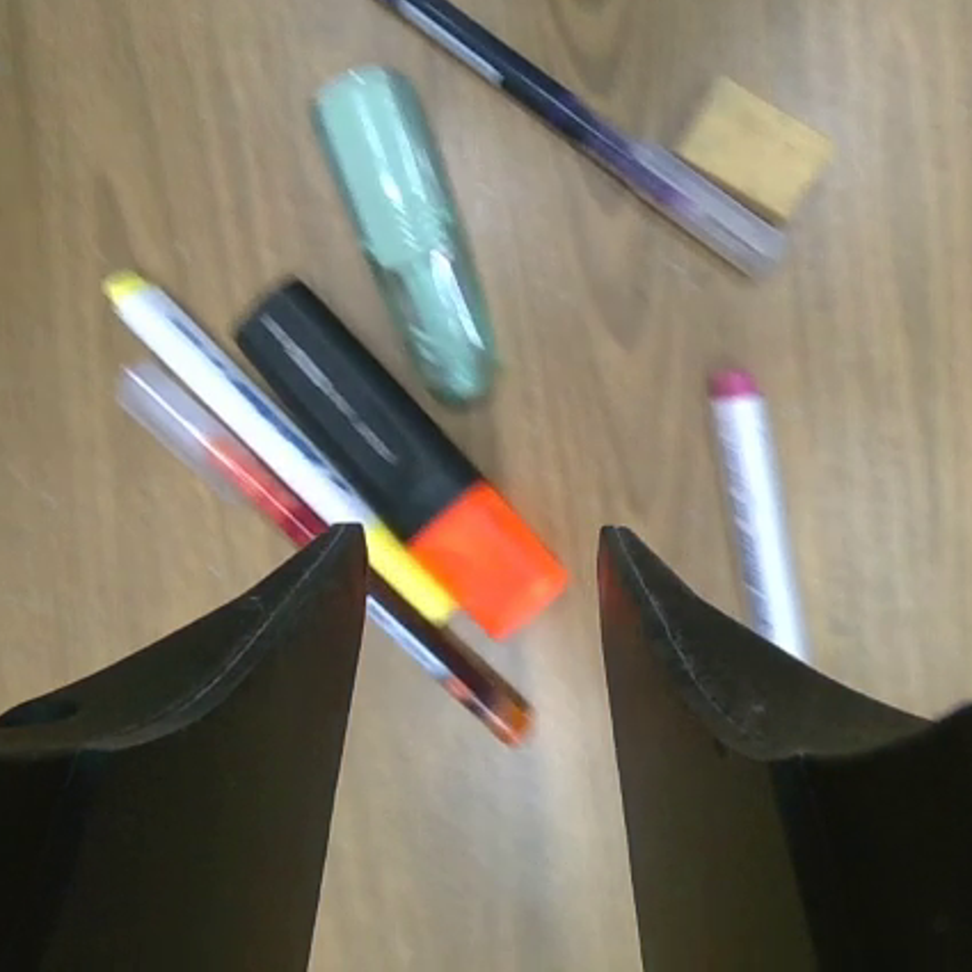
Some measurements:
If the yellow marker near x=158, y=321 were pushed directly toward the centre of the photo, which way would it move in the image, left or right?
right
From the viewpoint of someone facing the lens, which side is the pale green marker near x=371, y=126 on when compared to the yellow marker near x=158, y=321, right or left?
left
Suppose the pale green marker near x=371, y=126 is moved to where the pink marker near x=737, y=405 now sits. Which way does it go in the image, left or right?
right
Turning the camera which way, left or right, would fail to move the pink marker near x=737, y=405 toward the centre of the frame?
left
